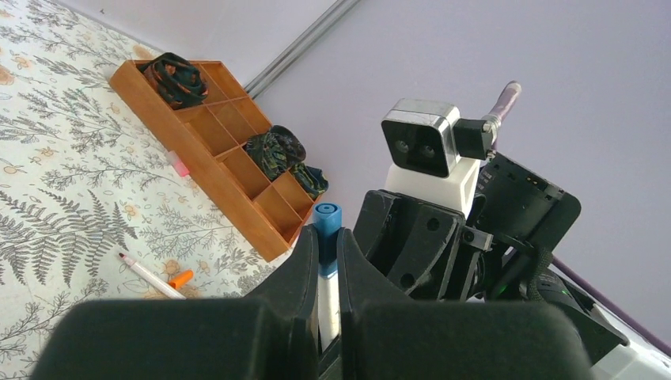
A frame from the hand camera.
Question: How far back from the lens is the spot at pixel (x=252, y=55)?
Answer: 78.8 centimeters

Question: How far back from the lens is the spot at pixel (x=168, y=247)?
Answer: 40.1 centimeters

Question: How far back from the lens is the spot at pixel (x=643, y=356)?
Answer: 24.1 centimeters

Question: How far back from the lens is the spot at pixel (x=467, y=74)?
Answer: 65.9 centimeters

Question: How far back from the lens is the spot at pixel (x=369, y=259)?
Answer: 19.8 centimeters

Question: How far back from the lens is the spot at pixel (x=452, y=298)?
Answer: 20.1 centimeters

